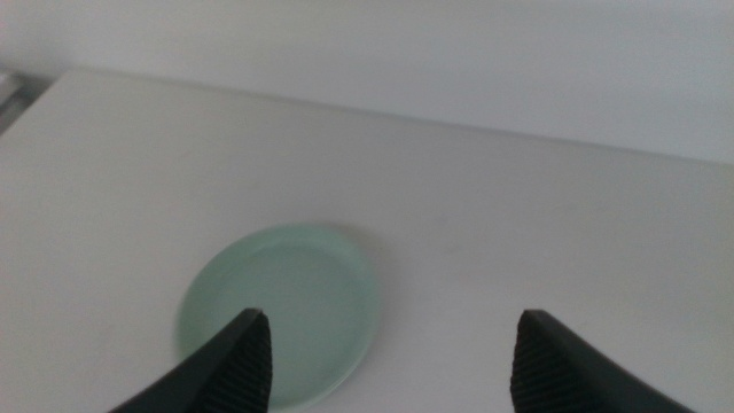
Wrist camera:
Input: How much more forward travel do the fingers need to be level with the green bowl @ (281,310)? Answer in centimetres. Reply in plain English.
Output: The approach-axis offset between the TCP and the green bowl @ (281,310) is 33.6 cm.
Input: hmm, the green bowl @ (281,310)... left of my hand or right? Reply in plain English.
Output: Compared with the jaws, the green bowl @ (281,310) is off to the left.
